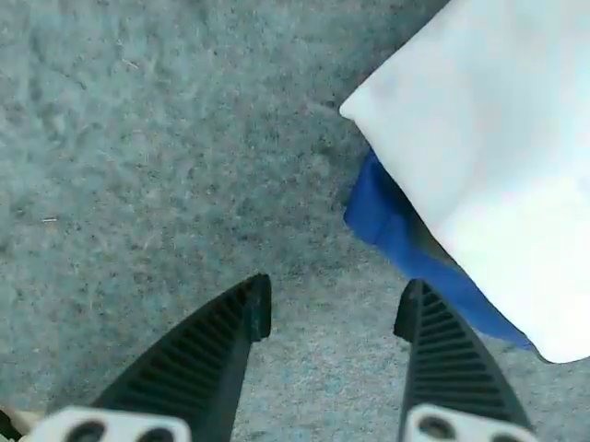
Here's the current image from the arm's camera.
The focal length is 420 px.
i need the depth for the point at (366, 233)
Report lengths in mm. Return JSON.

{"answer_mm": 196}

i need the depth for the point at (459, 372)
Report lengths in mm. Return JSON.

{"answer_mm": 88}

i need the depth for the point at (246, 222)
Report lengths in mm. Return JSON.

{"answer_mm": 214}

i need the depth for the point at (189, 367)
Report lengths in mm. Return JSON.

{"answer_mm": 92}

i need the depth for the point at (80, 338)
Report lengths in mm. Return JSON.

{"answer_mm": 238}

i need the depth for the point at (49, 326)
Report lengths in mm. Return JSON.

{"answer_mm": 235}

